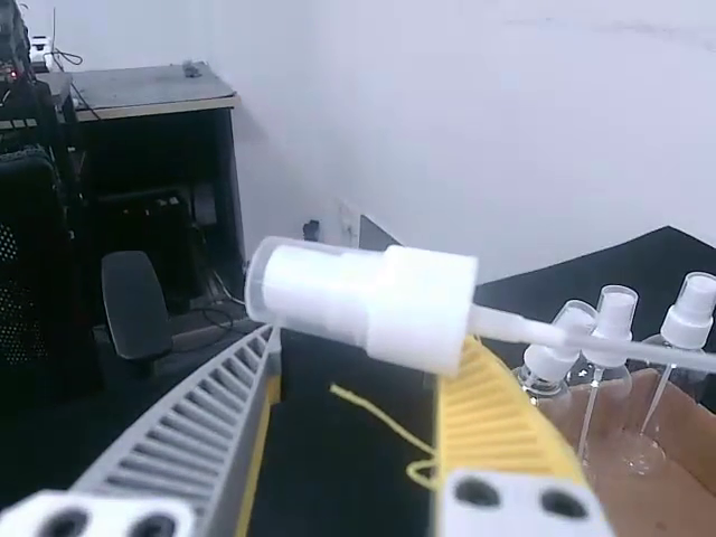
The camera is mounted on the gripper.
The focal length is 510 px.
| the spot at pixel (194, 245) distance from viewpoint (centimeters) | 154.2 |
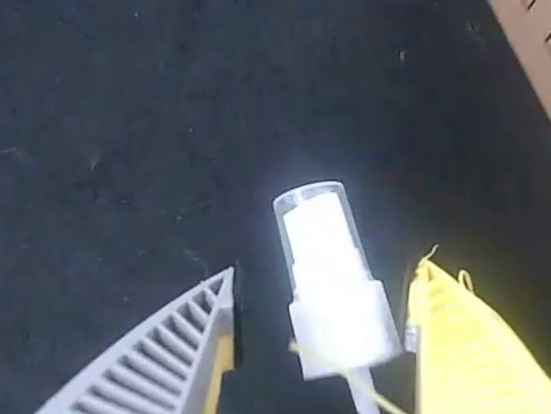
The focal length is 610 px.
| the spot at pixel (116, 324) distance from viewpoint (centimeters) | 13.6 |
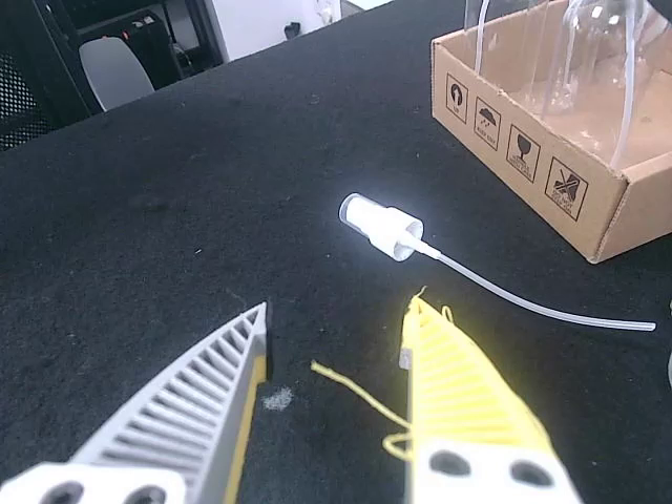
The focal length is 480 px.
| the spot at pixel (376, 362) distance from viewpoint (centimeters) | 20.1 |
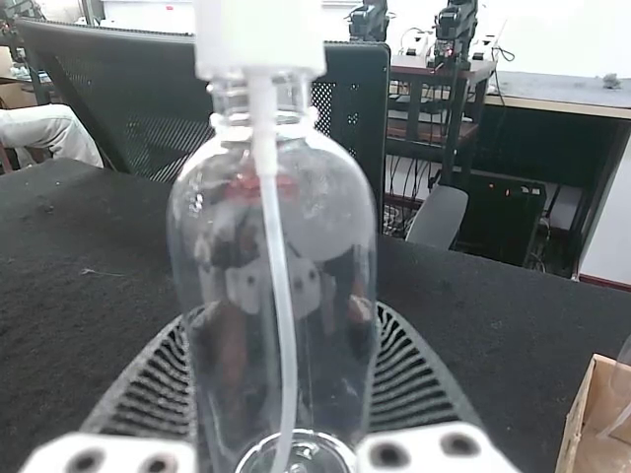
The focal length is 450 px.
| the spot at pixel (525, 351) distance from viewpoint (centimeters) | 35.8 |
